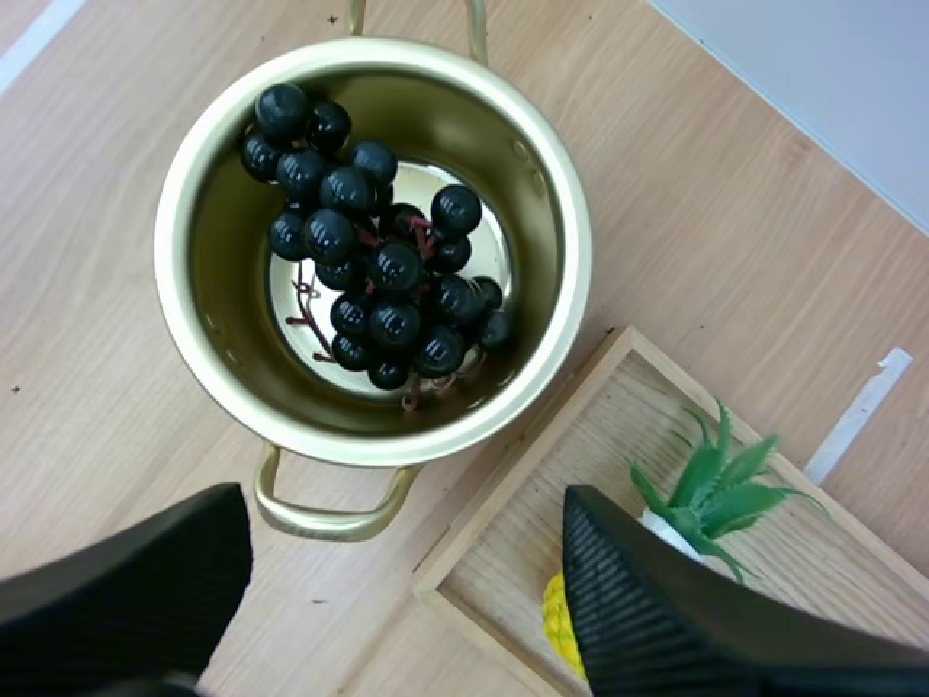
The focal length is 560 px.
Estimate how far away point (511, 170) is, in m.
0.249
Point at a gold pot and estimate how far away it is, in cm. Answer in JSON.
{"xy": [456, 122], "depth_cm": 24.6}
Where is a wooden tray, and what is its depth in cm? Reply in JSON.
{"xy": [485, 574], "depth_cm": 27.4}
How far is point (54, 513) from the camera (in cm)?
27.4
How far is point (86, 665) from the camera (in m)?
0.069
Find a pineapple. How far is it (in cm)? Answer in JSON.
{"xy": [714, 501], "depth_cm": 23.1}
